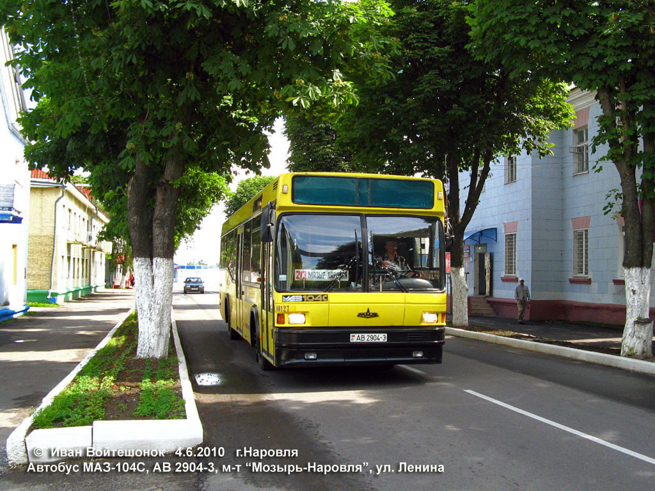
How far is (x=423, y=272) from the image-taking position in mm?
9148

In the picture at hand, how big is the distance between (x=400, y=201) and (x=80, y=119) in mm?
5297

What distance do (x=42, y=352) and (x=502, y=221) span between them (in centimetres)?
1958

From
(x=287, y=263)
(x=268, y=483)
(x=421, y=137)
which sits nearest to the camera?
(x=268, y=483)

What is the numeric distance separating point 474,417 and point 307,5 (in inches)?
268

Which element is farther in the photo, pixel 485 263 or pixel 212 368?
pixel 485 263

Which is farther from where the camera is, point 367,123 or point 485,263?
point 485,263

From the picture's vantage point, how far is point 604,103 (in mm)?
12594

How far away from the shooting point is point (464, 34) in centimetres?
1673

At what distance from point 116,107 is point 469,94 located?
10012mm

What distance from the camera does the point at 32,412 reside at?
7.54 meters

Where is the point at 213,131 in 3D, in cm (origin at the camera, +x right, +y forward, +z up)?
(-231, 1201, 231)

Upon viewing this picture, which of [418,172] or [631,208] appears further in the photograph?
[418,172]

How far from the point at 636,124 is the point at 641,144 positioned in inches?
331

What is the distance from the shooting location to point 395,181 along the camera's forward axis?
9273mm

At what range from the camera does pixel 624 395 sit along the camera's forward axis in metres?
8.73

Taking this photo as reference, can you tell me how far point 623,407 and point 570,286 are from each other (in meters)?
16.3

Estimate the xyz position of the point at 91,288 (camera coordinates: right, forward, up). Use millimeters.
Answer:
(-19243, 48531, -3525)

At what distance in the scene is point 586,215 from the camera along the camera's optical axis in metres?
22.2

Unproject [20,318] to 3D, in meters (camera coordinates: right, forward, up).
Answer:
(-11.73, 22.69, -2.80)

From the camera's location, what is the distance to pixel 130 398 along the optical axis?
7.38 meters

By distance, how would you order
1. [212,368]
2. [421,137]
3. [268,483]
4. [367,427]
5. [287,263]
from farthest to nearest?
[421,137] > [212,368] > [287,263] > [367,427] > [268,483]

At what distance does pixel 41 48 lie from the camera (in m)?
9.75
